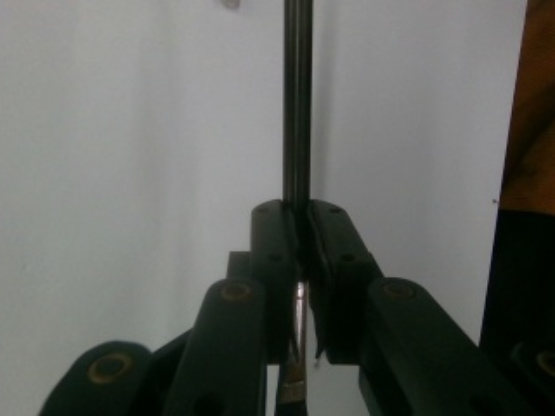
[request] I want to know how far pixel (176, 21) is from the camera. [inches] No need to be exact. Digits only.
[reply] 7
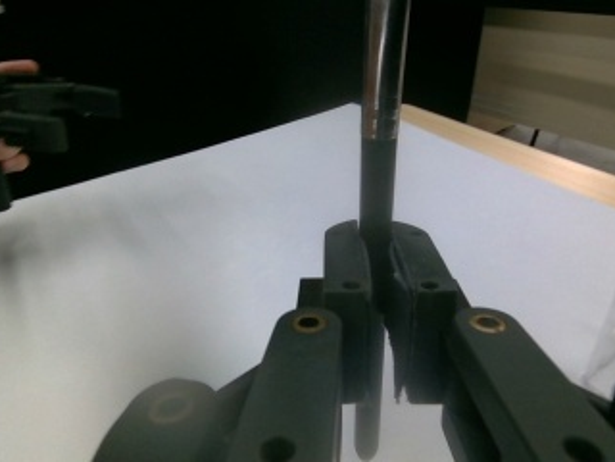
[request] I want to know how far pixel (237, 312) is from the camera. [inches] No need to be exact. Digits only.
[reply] 12
